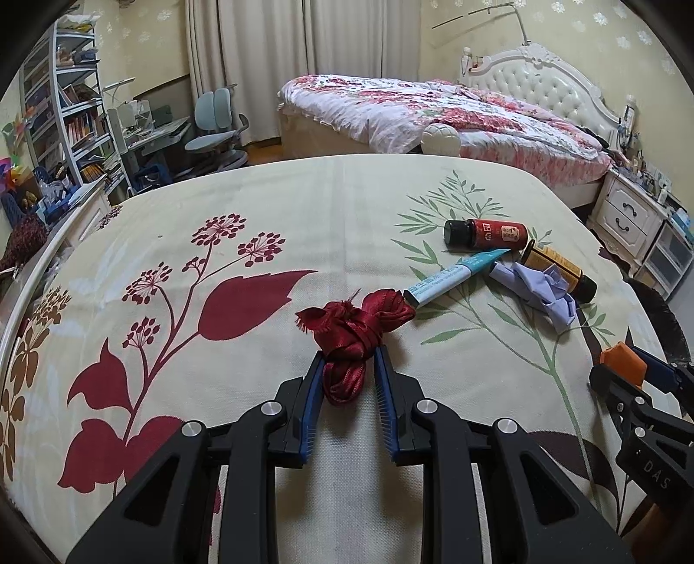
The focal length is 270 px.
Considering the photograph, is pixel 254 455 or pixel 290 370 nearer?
pixel 254 455

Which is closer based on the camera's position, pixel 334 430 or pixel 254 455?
pixel 254 455

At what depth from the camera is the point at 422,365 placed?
5.21 inches

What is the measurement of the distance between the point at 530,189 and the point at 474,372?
0.311 meters

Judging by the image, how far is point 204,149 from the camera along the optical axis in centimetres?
163.9

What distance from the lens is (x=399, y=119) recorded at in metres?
0.556

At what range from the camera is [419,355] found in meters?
0.136

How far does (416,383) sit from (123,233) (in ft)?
1.229

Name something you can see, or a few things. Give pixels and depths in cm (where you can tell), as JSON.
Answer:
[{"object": "grey chair", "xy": [217, 130], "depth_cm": 182.6}, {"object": "bookshelf", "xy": [65, 108]}, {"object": "crumpled dark red ribbon", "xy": [355, 319], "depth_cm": 11.4}, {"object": "cream floral bedspread", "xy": [260, 208], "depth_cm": 25.0}]

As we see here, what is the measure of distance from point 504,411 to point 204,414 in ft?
0.511

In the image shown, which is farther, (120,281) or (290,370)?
(120,281)

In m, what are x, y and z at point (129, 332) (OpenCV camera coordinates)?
(-0.165, 0.031, 0.149)

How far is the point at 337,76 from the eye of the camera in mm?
1515

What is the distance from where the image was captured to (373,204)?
0.243 m

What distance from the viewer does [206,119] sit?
1.715m

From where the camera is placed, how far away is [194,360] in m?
0.136

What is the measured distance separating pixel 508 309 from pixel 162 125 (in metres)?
2.862

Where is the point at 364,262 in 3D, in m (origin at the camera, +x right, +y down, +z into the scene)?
(0.011, -0.021, 0.187)
